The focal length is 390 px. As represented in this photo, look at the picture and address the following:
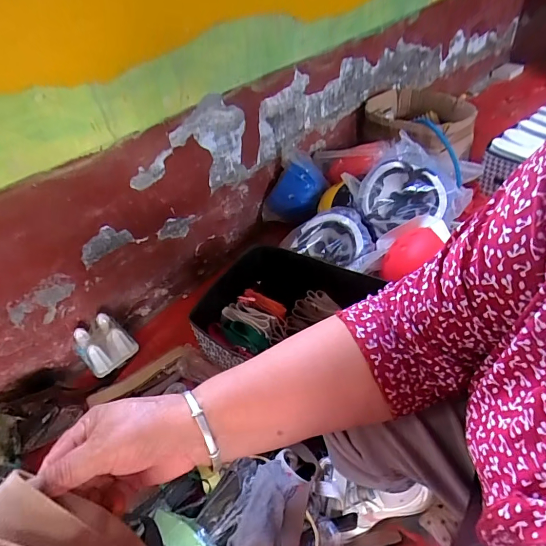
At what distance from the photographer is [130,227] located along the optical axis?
1.010 m

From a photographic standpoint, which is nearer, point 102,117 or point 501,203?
point 501,203

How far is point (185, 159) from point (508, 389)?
963 mm

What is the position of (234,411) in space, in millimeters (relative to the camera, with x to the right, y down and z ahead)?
(-29, 104, 291)

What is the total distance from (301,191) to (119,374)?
0.771m

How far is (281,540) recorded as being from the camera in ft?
1.875

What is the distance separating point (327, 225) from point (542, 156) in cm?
88.6

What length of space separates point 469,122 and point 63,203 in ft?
4.030

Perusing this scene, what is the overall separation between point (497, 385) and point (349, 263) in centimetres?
78.4

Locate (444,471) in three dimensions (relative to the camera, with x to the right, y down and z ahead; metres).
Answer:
(0.173, 0.200, 0.391)

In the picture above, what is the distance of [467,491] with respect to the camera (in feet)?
1.262

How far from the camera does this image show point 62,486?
0.868 ft

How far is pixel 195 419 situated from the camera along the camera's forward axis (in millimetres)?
282

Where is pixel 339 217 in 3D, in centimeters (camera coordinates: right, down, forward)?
(18.9, -15.8, 110.6)

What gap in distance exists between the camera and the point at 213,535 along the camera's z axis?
1.922ft

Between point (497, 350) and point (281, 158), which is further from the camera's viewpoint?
point (281, 158)

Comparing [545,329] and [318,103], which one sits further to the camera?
[318,103]

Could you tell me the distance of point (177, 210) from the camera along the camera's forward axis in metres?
1.093

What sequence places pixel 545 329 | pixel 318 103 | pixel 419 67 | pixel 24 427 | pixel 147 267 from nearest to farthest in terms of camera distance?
pixel 545 329, pixel 24 427, pixel 147 267, pixel 318 103, pixel 419 67

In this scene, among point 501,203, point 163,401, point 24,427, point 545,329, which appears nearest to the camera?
point 545,329

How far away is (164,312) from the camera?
1.189m

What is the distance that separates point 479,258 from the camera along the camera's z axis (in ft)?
0.840

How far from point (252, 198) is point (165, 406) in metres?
1.050
